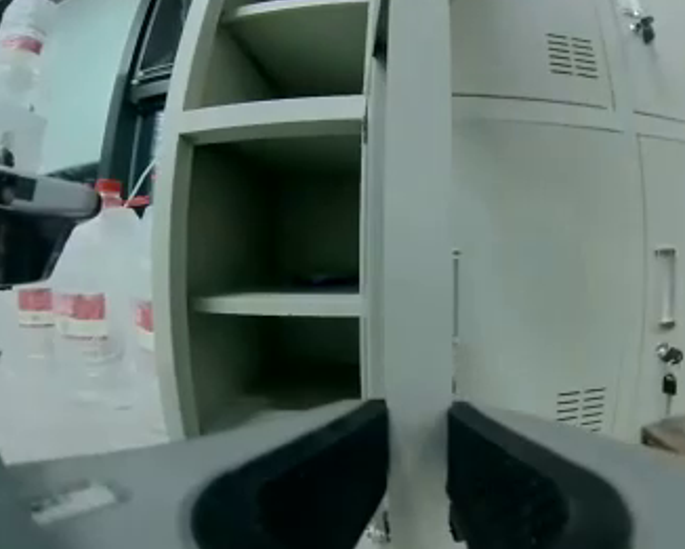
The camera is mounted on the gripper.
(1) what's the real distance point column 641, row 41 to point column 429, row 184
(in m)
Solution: 0.494 m.
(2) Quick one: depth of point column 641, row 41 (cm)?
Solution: 24.4 cm.
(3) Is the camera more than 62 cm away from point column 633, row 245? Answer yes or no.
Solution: No.
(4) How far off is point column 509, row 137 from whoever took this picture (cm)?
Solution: 29.8 cm.
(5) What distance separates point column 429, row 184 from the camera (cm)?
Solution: 9.9 cm.
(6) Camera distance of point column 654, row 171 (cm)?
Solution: 26.0 cm.
